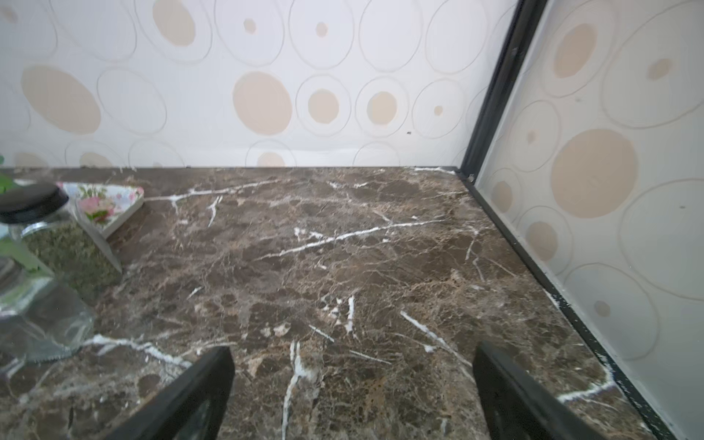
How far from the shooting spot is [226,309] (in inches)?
10.11

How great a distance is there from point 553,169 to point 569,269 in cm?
13.5

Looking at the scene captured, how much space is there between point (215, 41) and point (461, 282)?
49.5 centimetres

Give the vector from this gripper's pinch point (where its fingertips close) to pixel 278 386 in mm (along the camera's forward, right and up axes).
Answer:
(113, -61, -83)

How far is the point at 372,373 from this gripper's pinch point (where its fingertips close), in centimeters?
14.9

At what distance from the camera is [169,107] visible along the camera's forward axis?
1.454 ft

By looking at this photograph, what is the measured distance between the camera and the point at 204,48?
1.301 ft

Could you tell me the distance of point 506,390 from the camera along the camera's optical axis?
2.94 inches

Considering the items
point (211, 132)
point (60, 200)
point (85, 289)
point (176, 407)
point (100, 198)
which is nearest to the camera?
point (176, 407)

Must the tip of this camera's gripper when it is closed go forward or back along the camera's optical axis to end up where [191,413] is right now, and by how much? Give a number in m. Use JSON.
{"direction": "back", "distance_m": 0.020}

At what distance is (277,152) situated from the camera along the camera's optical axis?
1.666 feet

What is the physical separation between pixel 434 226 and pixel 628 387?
24.2 cm

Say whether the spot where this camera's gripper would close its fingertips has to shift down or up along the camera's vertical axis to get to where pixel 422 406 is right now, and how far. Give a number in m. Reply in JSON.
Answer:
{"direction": "down", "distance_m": 0.095}

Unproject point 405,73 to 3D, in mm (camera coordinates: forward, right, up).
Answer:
(438, 96, 240)

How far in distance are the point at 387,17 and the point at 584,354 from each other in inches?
18.80

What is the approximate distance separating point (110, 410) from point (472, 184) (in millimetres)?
596

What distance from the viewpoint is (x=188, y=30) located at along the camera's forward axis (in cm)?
38.2

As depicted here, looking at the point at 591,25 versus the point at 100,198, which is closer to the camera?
the point at 591,25

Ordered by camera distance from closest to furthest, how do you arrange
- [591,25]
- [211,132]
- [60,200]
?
[60,200], [591,25], [211,132]

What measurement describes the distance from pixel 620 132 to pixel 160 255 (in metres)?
0.559

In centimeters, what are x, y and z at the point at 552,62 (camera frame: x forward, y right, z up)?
(36.3, 29.6, 21.4)

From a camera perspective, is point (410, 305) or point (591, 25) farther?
point (591, 25)

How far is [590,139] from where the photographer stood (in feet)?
1.023

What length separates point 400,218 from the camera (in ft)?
1.242

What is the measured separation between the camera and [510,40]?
403mm

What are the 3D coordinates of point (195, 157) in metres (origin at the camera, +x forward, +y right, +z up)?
(0.498, -0.317, 0.113)

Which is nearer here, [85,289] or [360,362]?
[360,362]
